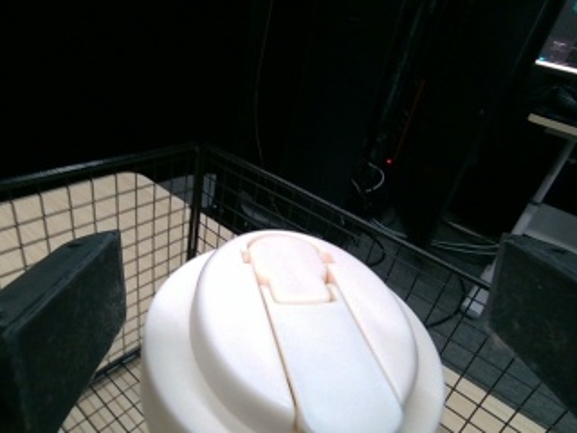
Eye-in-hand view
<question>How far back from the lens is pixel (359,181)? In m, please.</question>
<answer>Roughly 1.769 m from the viewpoint.</answer>
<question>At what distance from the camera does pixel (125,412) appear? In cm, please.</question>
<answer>About 25.3 cm.</answer>
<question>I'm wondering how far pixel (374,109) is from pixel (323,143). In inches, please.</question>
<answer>Around 9.5 in.</answer>
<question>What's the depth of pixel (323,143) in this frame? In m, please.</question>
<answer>That's 1.560 m.</answer>
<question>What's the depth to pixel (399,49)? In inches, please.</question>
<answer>56.7 in, roughly.</answer>
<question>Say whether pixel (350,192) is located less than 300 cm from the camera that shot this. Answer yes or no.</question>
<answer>yes</answer>
